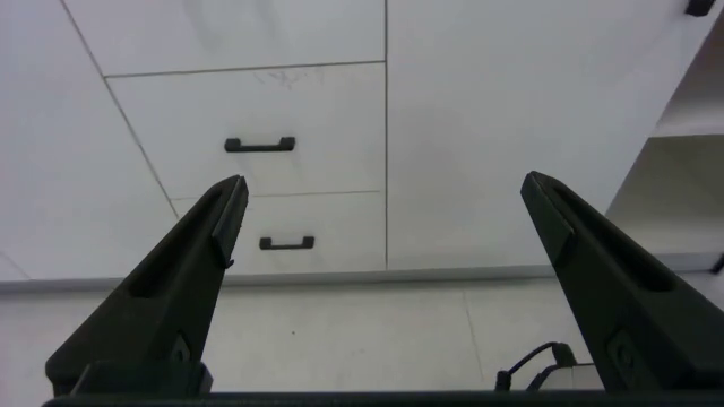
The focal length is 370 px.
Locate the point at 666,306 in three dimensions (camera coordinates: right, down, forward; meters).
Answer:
(0.062, 0.020, 0.075)

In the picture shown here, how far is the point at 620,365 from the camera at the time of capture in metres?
0.08

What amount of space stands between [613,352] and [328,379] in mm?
683

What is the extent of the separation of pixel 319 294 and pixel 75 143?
51.9 centimetres

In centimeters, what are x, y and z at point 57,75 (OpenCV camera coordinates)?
(-39.8, -17.6, 48.2)

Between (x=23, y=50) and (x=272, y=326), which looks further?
(x=272, y=326)

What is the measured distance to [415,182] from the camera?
593 millimetres

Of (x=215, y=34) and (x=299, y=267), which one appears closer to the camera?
(x=215, y=34)

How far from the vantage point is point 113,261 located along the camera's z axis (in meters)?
0.73

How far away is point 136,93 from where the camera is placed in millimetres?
496

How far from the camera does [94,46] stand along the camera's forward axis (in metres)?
0.46

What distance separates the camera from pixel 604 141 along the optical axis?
0.55 m

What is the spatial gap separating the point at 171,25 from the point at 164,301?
0.47 meters

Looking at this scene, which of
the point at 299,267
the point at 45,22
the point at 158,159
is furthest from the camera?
the point at 299,267

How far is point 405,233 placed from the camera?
0.67 metres

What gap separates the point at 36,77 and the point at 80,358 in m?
0.60

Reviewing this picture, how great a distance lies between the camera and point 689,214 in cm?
79.7
